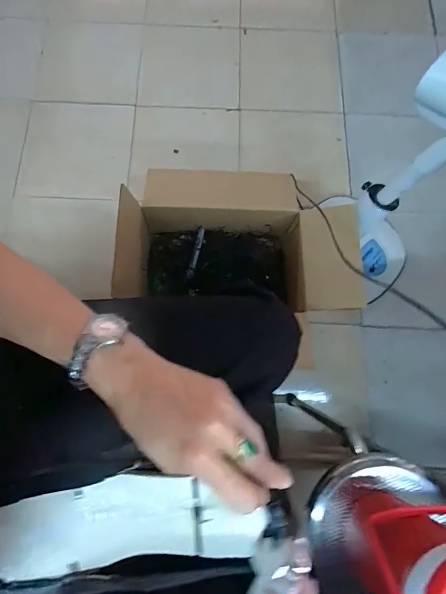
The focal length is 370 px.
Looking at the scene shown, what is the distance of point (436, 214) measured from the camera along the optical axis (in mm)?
1382

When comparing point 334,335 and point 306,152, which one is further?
point 306,152

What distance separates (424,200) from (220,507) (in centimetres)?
139.8

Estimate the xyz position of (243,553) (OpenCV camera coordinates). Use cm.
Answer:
(1.2, 17.6, 28.7)

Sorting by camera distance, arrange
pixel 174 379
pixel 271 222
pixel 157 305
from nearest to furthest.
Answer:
pixel 174 379 < pixel 157 305 < pixel 271 222

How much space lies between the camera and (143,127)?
1430mm

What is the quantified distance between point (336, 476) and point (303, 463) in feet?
1.739

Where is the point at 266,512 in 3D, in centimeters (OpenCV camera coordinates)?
(3.0, 15.2, 29.3)

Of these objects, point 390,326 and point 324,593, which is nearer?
point 324,593

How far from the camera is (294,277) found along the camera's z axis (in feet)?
3.453

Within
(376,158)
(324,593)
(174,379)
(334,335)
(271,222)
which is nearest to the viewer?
(174,379)

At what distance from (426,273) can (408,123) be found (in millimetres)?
561

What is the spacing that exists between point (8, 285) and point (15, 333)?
39 millimetres

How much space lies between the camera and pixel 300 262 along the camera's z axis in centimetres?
104.7

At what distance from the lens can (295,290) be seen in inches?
41.07

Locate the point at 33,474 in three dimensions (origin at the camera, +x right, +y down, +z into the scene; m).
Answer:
(-0.145, 0.132, 0.290)

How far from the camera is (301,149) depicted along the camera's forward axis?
1468 mm

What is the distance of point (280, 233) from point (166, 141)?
0.693m

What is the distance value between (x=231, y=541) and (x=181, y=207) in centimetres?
89.8

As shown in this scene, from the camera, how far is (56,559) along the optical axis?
0.278 meters

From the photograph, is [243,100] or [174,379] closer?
[174,379]

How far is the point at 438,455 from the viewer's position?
121.3cm

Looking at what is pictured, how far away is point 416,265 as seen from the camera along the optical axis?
1477 mm
